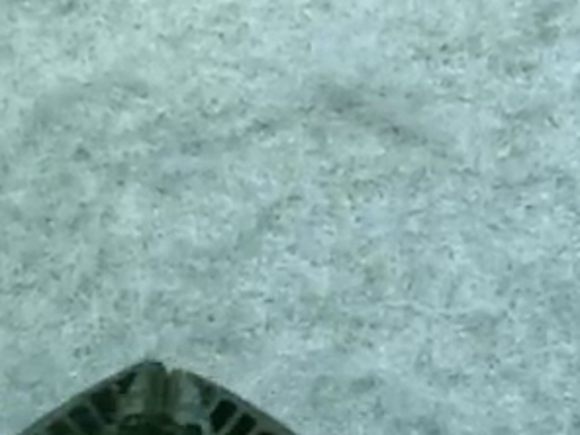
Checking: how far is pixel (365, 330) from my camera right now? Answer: 16.8 centimeters
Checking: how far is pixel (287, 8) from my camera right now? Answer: 19.9 centimeters
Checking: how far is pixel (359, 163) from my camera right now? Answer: 18.3 centimeters
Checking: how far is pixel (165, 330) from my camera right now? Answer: 16.7 centimeters
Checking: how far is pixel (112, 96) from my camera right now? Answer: 18.8 centimeters
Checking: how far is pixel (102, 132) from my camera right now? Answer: 18.4 centimeters
